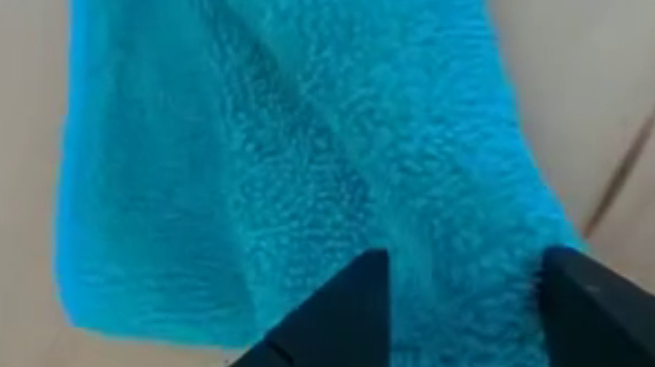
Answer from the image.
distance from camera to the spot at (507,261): 116 mm.
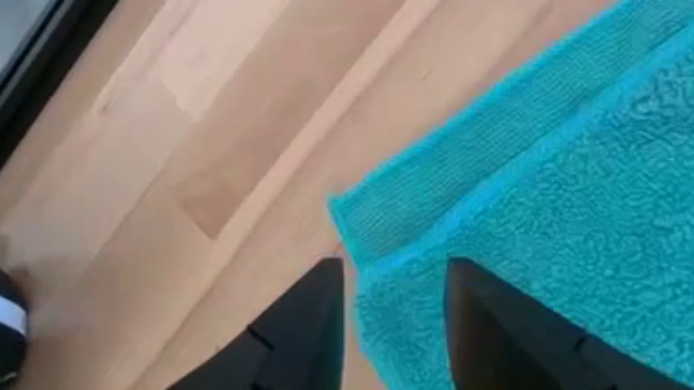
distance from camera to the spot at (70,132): 292 mm.
